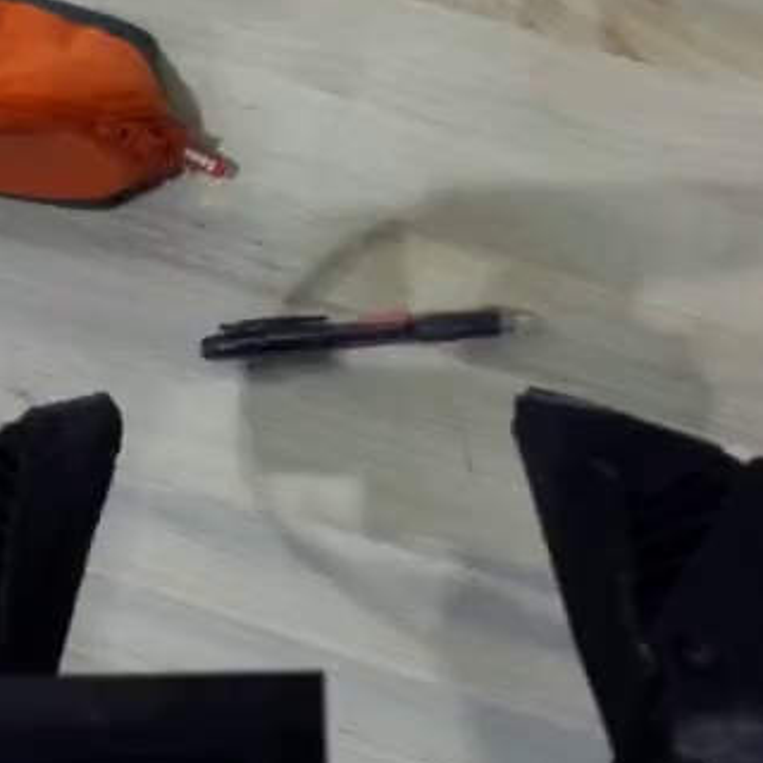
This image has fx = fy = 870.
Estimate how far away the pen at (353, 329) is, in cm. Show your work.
True size ≈ 13.8 cm
Edges: (200, 343), (523, 315)
Apparent size = √((523 - 200)² + (343 - 315)²) = 324 px
Distance from the camera = focal length · true size / apparent size = 870 · 13.8 / 324 = 37.1 cm
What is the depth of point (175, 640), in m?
0.403
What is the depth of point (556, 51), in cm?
35.4
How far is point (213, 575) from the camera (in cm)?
39.7
